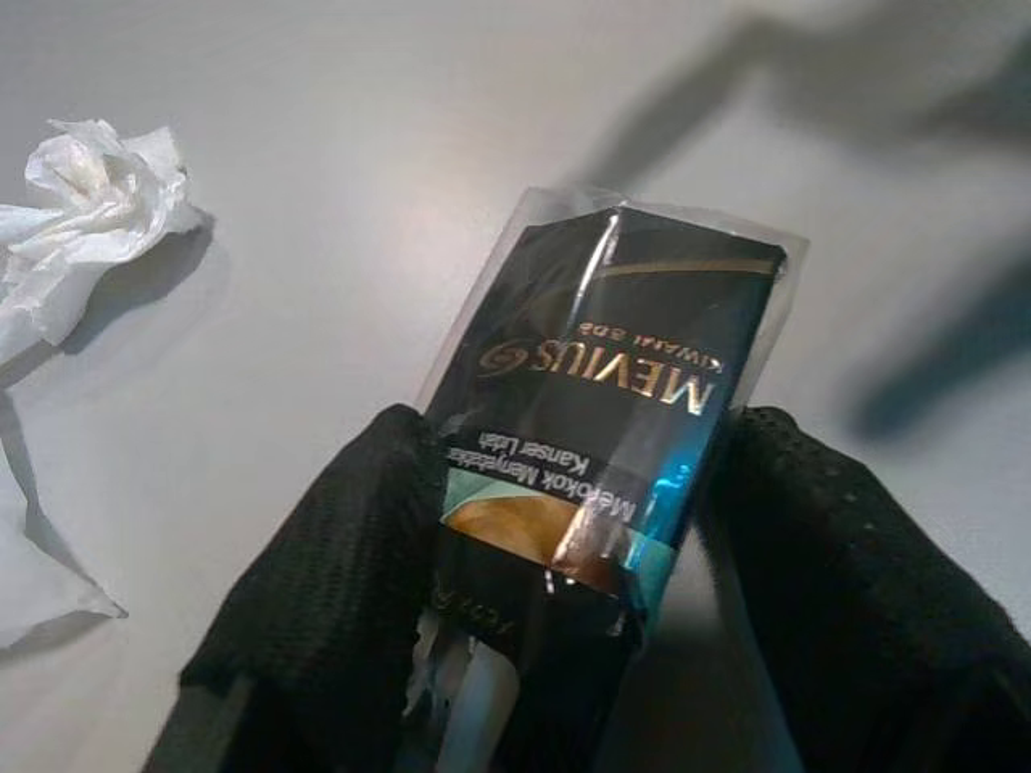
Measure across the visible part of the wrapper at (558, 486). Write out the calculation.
Actual span ≈ 3.8 cm
Opposite edges: (441, 436), (681, 538)
Apparent span = √((681 − 441)² + (538 − 436)²) = 261 px
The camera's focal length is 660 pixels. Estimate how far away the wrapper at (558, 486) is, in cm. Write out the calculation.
Distance = focal length × actual span ÷ apparent span = 660 × 3.8 ÷ 261 = 9.6 cm
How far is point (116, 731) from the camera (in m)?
0.119
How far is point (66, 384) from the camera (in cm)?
16.8
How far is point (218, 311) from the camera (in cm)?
16.4
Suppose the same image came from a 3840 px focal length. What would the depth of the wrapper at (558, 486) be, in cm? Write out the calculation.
Distance = focal length × actual span ÷ apparent span = 3840 × 3.8 ÷ 261 = 55.9 cm
